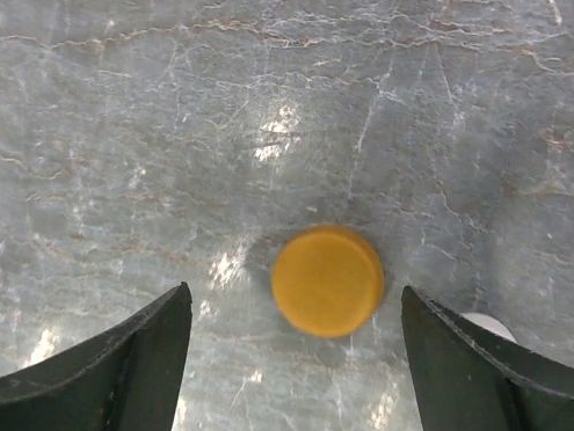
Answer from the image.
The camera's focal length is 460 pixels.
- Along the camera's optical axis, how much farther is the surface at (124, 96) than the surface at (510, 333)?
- 2.6 centimeters more distance.
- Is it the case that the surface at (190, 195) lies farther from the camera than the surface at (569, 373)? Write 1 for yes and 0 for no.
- 1
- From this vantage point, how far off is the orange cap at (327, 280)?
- It's roughly 16.0 centimeters from the lens.
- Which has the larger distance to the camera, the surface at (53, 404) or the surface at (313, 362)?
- The surface at (313, 362) is the more distant one.
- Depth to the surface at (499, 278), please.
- 15.5 centimeters from the camera.
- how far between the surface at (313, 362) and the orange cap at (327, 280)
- Somewhere around 3.8 centimeters.
